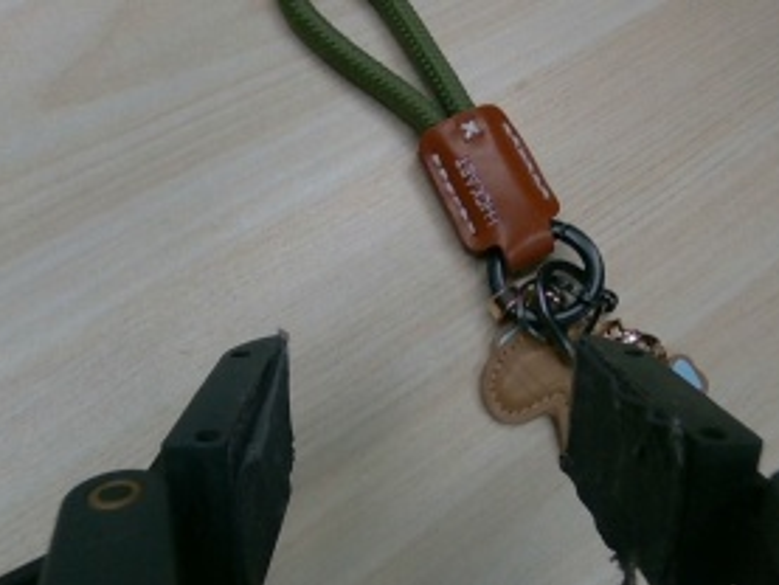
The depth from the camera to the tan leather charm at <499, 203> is 6.0 in.
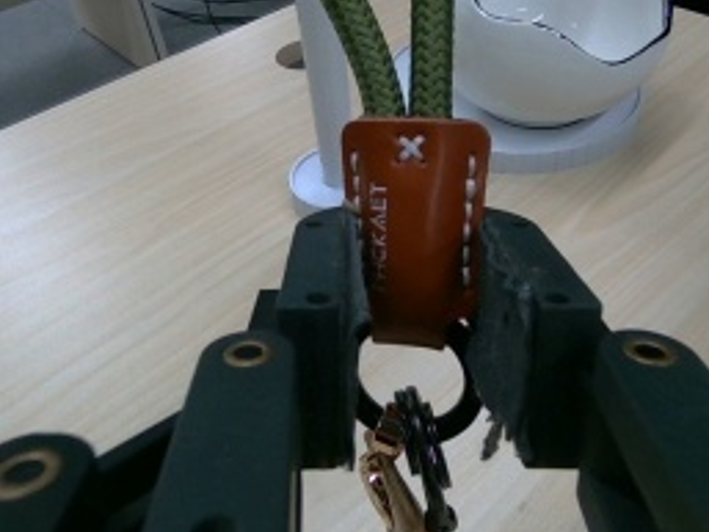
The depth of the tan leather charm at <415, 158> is 3.5 in.
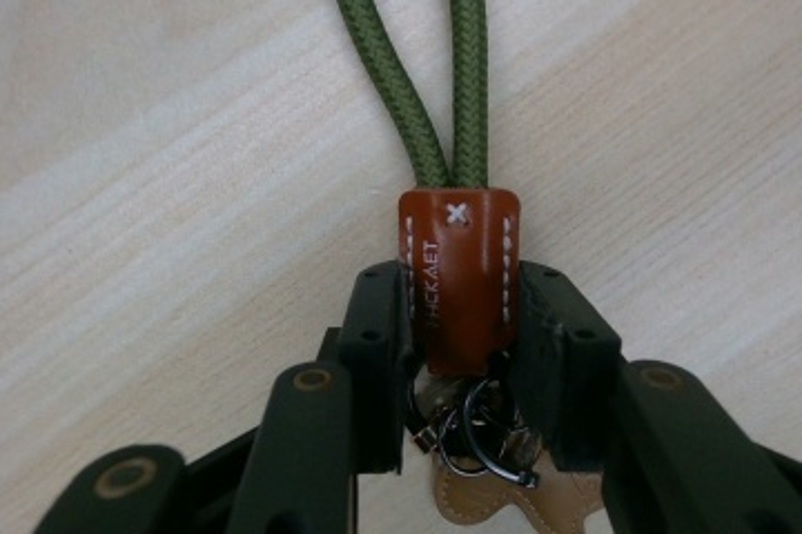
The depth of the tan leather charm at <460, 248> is 3.4 in.
